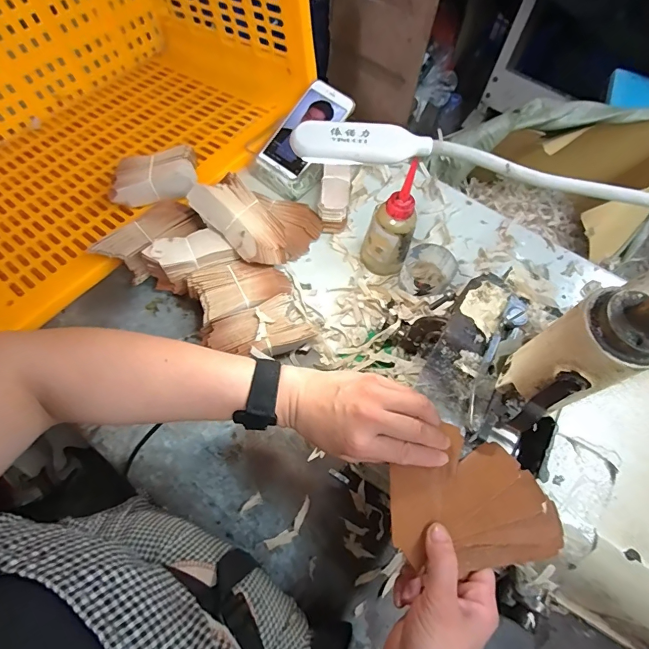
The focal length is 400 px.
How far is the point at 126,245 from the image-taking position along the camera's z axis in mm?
506

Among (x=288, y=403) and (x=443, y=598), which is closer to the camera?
(x=443, y=598)

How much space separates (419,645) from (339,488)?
19.8cm

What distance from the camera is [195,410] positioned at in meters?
0.32

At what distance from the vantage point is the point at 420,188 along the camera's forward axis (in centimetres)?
63.9

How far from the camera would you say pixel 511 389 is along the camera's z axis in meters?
0.30

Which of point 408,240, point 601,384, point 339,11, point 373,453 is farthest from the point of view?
point 339,11

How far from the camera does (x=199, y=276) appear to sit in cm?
50.7

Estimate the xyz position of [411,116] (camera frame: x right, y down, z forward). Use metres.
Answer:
(0.364, -0.860, 1.679)

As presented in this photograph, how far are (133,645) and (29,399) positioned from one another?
17.1cm

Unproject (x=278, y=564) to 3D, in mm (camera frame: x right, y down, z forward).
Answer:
(-48, 255, 419)

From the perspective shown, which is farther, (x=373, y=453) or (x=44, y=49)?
(x=44, y=49)

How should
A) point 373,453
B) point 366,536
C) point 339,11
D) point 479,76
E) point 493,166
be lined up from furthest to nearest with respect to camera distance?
1. point 479,76
2. point 339,11
3. point 366,536
4. point 373,453
5. point 493,166

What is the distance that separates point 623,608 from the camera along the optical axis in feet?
1.10

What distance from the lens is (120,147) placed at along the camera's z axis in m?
0.67

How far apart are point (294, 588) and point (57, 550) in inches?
11.22

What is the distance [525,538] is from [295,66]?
70.8 cm

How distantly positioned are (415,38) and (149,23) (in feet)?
3.29

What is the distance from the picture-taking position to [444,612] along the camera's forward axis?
0.26 metres

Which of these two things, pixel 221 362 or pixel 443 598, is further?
pixel 221 362

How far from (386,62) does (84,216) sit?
4.559 ft

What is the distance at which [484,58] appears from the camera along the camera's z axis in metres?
1.81

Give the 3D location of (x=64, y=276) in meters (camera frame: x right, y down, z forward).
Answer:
(-0.333, -0.062, 0.526)
